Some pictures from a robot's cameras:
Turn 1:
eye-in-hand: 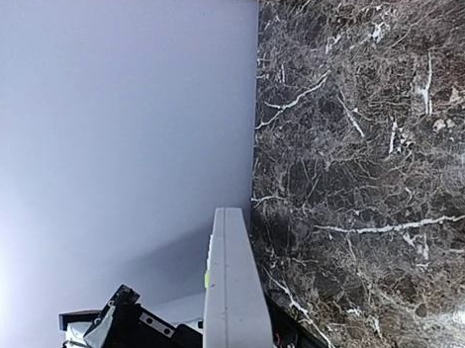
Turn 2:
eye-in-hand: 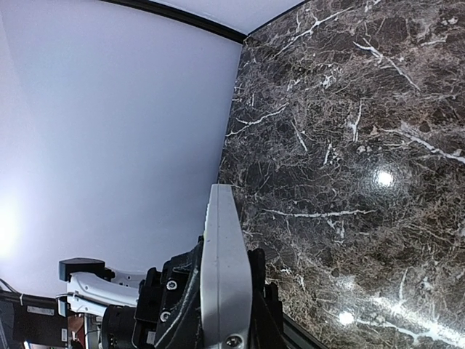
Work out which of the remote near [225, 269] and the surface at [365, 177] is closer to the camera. remote near [225, 269]
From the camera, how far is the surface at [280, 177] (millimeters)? 519
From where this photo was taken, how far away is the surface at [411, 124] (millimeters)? 274
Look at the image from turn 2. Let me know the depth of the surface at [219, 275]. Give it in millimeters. 68
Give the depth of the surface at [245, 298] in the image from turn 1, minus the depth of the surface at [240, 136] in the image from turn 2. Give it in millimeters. -618
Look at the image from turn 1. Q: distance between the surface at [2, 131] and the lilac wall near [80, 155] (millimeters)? 194
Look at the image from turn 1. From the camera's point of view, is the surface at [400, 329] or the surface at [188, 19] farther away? surface at [188, 19]
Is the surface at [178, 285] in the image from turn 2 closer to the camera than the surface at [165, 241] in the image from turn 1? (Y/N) Y
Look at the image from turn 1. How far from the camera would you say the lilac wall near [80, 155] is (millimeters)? 686
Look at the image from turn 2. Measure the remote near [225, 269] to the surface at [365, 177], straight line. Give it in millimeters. 341
